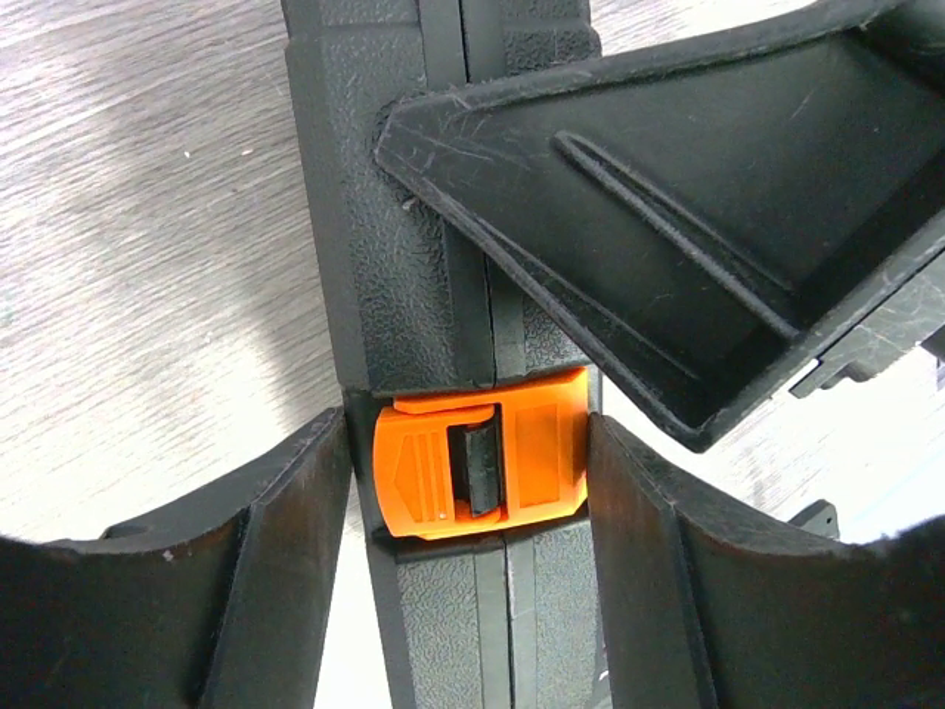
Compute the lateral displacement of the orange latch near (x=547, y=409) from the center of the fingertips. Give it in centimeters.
right 1.9 cm
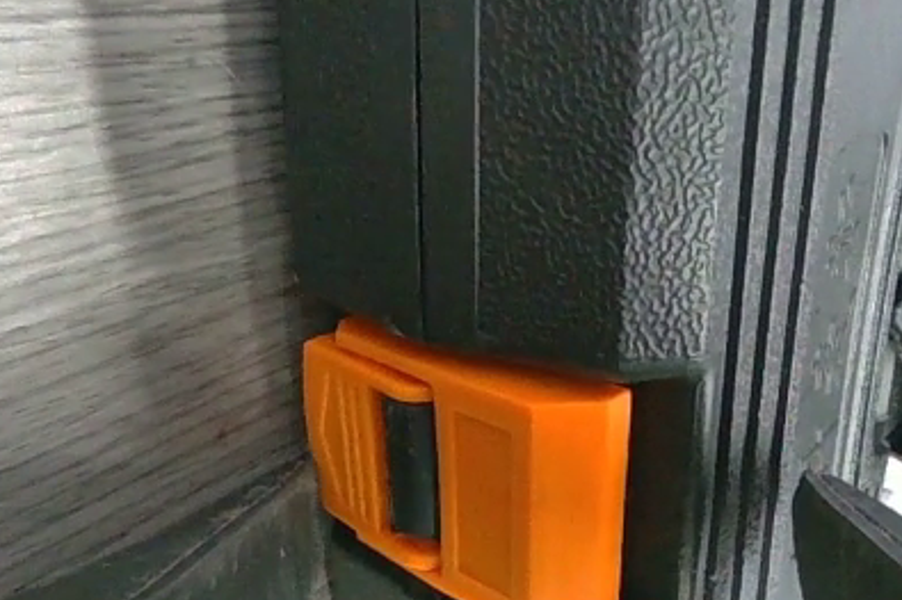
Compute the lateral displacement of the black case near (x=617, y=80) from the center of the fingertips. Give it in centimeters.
right 0.7 cm
